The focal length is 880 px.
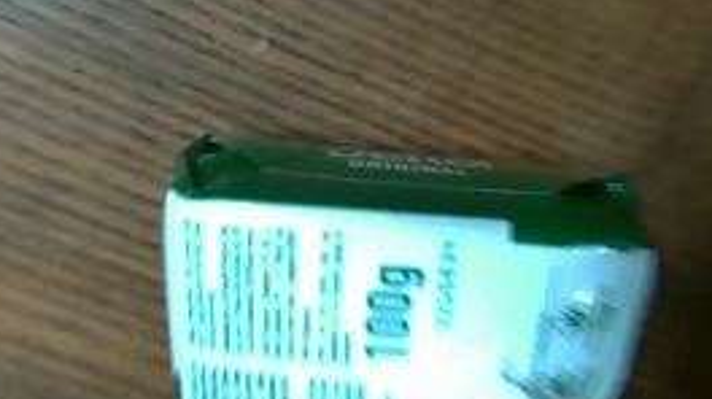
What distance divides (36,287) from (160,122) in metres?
0.032

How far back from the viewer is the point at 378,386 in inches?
3.88

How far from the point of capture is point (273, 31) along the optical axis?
11.9cm

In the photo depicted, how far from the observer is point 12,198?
126mm

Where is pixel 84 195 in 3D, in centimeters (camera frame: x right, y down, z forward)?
(-3.8, 0.0, 12.6)

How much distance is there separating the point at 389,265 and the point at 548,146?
3.9 cm

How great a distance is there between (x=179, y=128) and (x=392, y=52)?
0.031 m

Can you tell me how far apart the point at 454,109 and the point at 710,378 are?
0.060m

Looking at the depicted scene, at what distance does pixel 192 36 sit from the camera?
0.119m

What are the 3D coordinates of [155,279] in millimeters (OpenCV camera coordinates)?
(-30, 12, 130)

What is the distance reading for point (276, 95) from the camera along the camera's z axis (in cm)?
12.1

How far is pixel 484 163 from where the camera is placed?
0.124m

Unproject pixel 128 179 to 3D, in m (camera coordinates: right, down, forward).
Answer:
(-0.032, -0.003, 0.125)

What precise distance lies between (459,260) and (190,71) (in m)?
0.049

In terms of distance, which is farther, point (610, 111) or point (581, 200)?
point (610, 111)

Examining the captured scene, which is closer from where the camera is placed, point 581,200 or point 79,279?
point 581,200

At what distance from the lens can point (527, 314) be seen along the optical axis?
95 millimetres

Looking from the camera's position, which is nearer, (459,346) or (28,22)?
(459,346)

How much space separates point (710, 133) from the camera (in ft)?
0.400

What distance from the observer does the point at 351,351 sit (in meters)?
0.098

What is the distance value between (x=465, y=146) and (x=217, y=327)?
4.5cm
